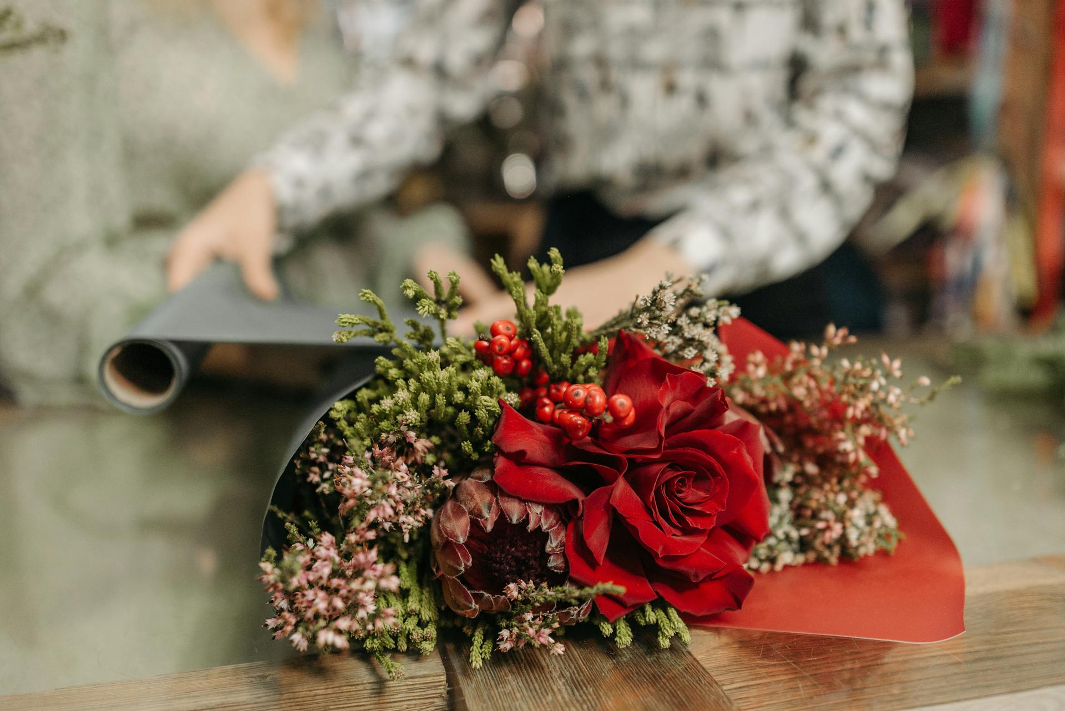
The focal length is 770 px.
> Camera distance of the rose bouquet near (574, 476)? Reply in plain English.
0.339 metres or so.
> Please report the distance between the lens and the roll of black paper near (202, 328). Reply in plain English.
0.423 metres or so.
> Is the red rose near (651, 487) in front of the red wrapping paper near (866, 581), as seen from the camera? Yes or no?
Yes
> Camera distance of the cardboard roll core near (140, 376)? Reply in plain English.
I'd say 0.422 metres.
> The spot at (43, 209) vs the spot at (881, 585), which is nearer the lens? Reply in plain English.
I'd say the spot at (881, 585).
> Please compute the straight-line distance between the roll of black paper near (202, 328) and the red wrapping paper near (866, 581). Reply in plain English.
0.372 metres
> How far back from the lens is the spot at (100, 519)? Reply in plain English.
I'd estimate 0.492 metres.
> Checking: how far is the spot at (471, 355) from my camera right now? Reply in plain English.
Around 0.367 metres.
